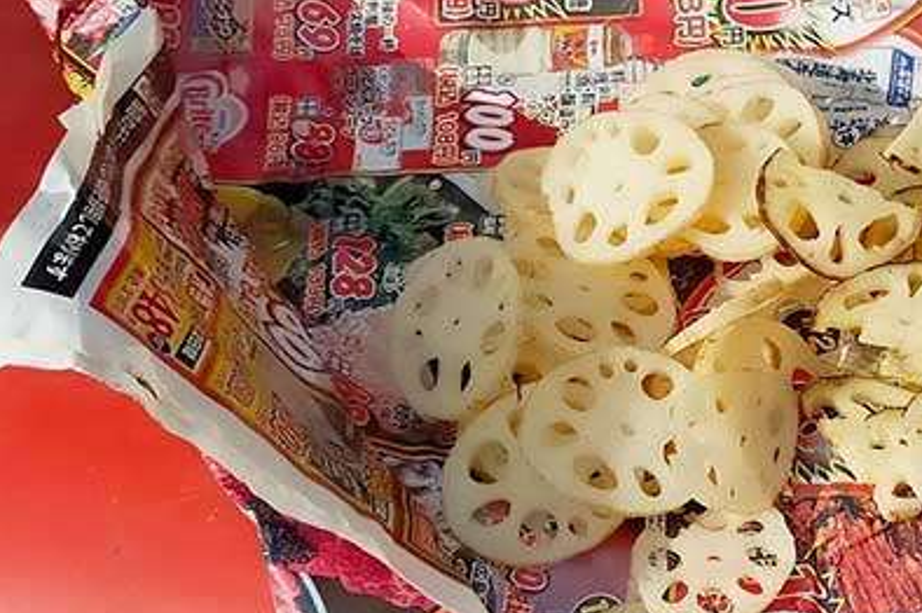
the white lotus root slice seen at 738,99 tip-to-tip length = 5 centimeters
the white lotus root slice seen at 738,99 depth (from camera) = 89 centimeters
